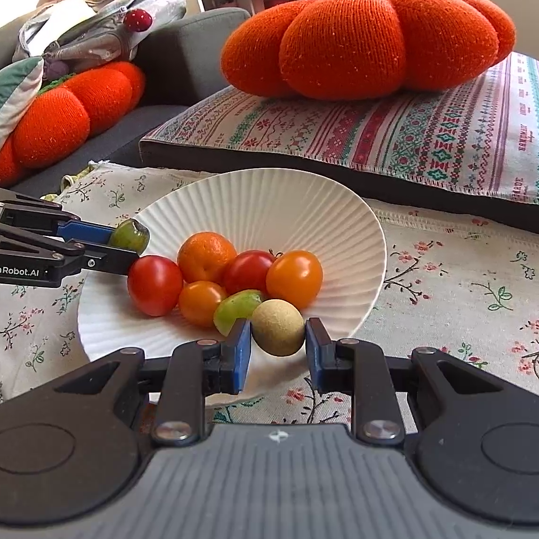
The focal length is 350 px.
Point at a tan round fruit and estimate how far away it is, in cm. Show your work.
Position in the image: (278, 330)
Endpoints: (277, 299), (277, 356)
Span in the image = 356 − 299 = 57 px
True span ≈ 2.4 cm
Distance = focal length × true span ÷ span in the image = 350 × 2.4 ÷ 57 = 14.7 cm
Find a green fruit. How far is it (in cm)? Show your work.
Position in the image: (239, 305)
Endpoints: (215, 325), (260, 291)
Span in the image = √((260 − 215)² + (325 − 291)²) = 56 px
True span ≈ 3.3 cm
Distance = focal length × true span ÷ span in the image = 350 × 3.3 ÷ 56 = 20.6 cm
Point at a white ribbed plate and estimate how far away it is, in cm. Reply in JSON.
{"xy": [278, 209], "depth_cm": 28.2}
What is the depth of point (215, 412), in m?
0.18
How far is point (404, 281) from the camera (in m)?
0.24
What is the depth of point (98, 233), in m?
0.24
